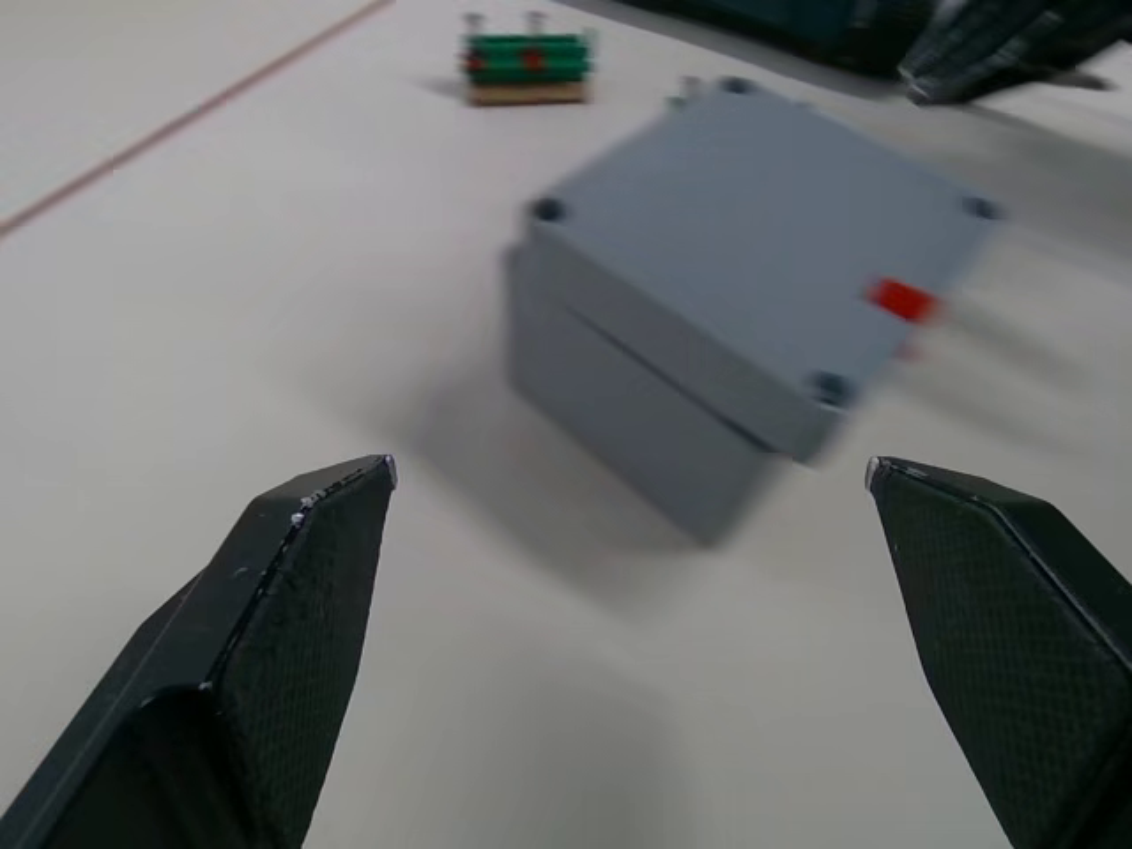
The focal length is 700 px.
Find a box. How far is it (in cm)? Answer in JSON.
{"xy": [743, 354], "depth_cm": 12.2}
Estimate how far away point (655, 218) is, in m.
0.142
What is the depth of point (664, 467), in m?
0.156
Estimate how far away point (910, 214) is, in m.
0.150
